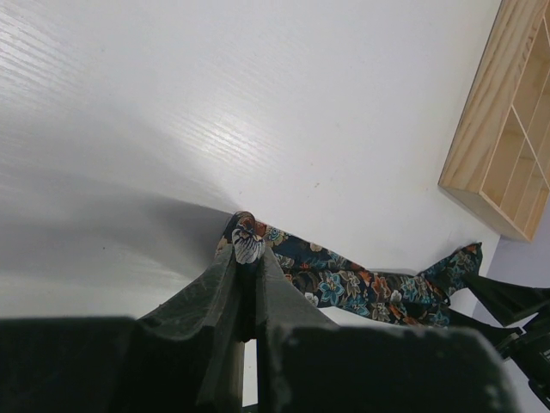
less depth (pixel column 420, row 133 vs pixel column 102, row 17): Pixel column 102, row 17
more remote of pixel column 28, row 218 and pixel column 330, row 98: Pixel column 330, row 98
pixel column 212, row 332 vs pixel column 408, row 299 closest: Pixel column 212, row 332
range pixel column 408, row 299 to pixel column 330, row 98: 0.283 m
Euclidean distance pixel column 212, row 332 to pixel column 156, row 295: 0.166 m
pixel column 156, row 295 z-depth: 0.219 m
